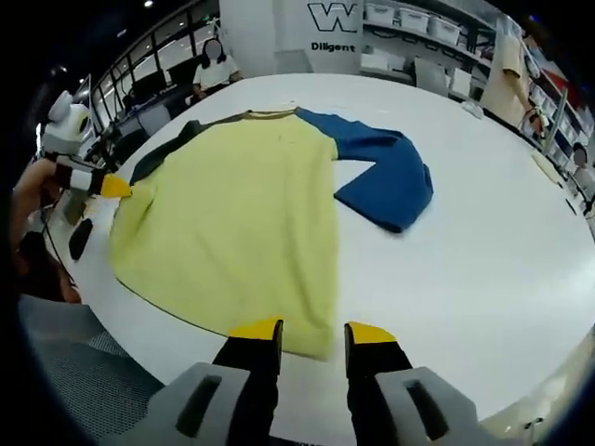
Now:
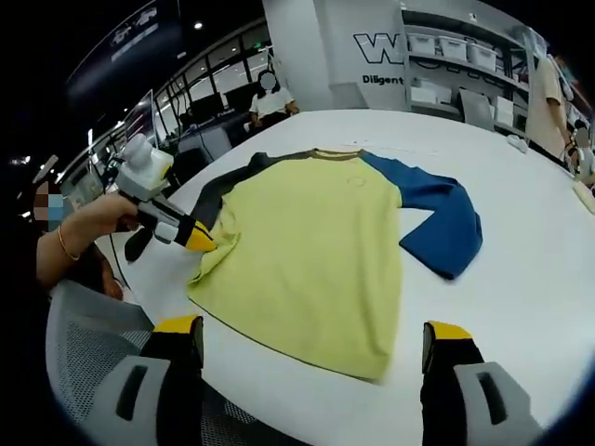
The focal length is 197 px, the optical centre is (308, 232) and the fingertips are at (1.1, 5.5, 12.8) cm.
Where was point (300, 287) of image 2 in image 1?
[224, 254]
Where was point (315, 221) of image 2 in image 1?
[241, 182]
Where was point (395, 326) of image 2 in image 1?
[334, 292]
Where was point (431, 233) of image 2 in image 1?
[372, 184]
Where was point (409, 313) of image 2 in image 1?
[349, 274]
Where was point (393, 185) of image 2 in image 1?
[329, 138]
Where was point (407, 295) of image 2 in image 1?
[345, 252]
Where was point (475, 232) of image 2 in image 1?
[424, 183]
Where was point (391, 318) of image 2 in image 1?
[328, 283]
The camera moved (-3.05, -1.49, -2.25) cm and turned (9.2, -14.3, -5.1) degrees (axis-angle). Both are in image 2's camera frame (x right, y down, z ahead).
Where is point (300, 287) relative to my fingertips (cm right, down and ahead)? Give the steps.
Match in image 1: (224, 254)
Lens distortion: too large to triangulate
Depth ≈ 21.0 cm
Right of the camera ≈ -0.8 cm
Down from the camera ≈ 6.1 cm
Offset = (right, down, depth) − fingertips = (-0.8, 6.1, 21.0) − (1.1, 5.5, 12.8) = (-1.9, 0.6, 8.2) cm
Would the fingertips close on that exact spot? no
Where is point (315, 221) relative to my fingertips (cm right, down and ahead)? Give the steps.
Match in image 1: (241, 182)
Lens distortion: too large to triangulate
Depth ≈ 28.4 cm
Right of the camera = (x − centre x) × depth ÷ focal length = (315 − 308) × 28.4 ÷ 197 = 1.0 cm
Down from the camera = (y − centre y) × depth ÷ focal length = (221 − 232) × 28.4 ÷ 197 = -1.6 cm
Offset = (right, down, depth) − fingertips = (1.0, -1.6, 28.4) − (1.1, 5.5, 12.8) = (-0.1, -7.1, 15.6) cm
Would the fingertips close on that exact spot? no
